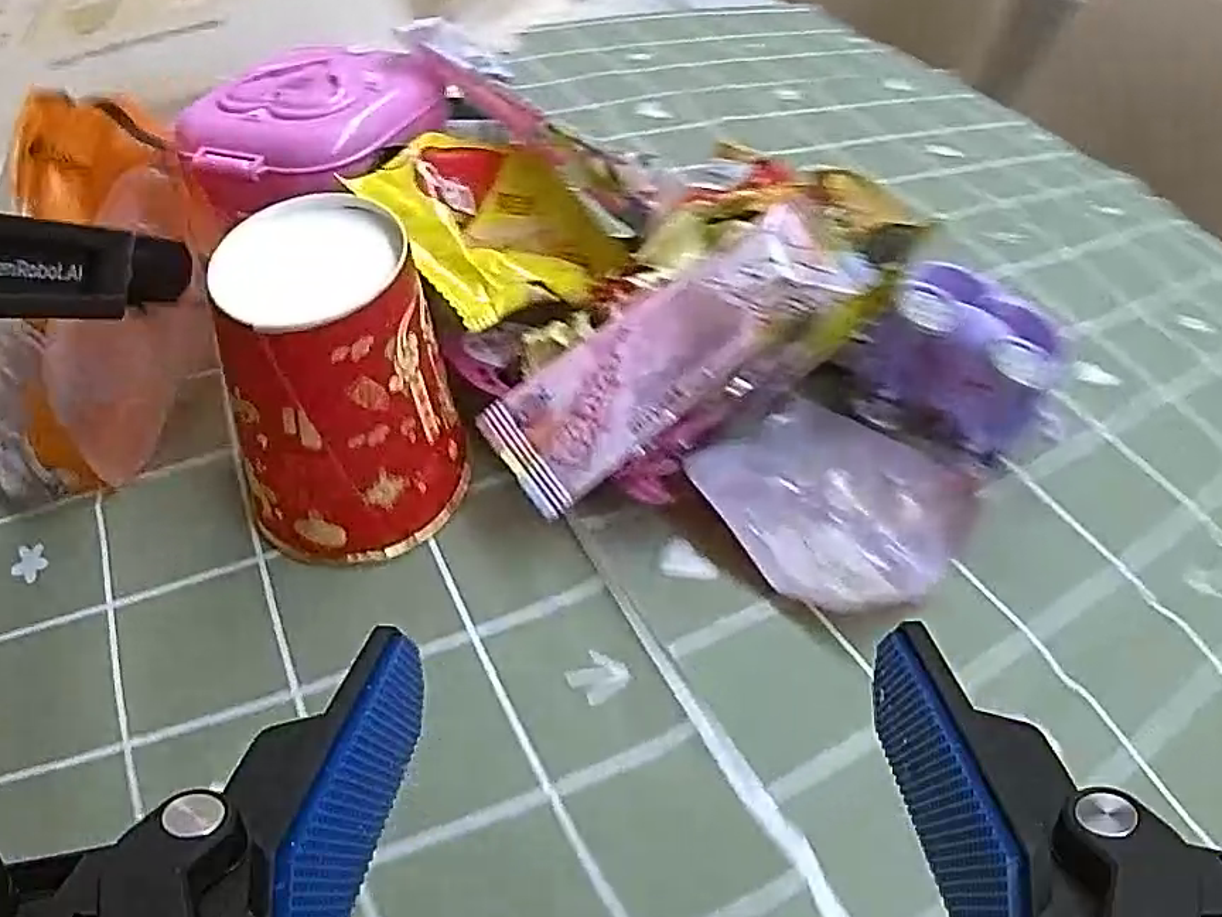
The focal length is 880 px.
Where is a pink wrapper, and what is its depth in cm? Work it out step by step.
Position in the image: (672, 350)
Edge pixels: (513, 470), (816, 238)
Size in pixels = sqrt((816 - 513)^2 + (470 - 238)^2) = 382 px
Actual size ≈ 10.8 cm
Distance = focal length * actual size / size in pixels = 880 * 10.8 / 382 = 24.9 cm
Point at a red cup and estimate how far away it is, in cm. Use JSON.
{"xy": [350, 433], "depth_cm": 20.8}
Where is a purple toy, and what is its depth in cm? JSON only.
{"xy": [963, 350], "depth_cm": 26.3}
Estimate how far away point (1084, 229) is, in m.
0.429
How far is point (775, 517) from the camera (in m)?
0.258
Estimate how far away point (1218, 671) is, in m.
0.223
